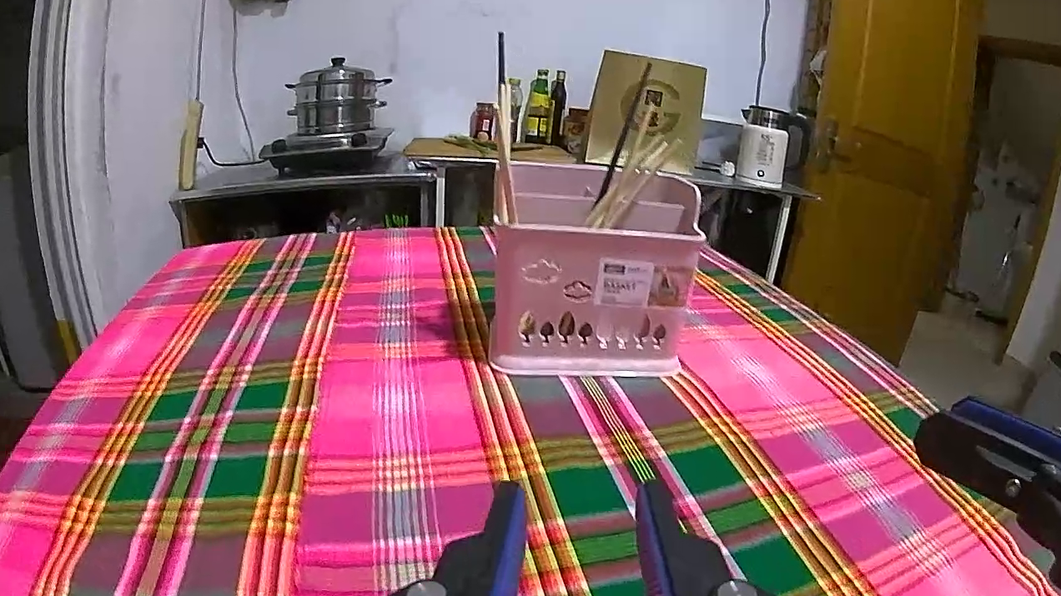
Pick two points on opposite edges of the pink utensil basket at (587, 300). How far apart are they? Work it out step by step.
Real size ≈ 13.8 cm
Opposite edges: (495, 267), (694, 275)
Apparent size = √((694 - 495)² + (275 - 267)²) = 199 px
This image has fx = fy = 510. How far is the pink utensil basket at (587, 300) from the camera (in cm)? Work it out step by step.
Depth = focal length × real size / apparent size = 510 × 13.8 / 199 = 35.4 cm
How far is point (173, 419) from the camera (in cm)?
26.7
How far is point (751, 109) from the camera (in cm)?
129.3
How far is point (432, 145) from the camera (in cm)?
125.0
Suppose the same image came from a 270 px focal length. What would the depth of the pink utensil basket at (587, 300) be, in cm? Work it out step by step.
Depth = focal length × real size / apparent size = 270 × 13.8 / 199 = 18.7 cm
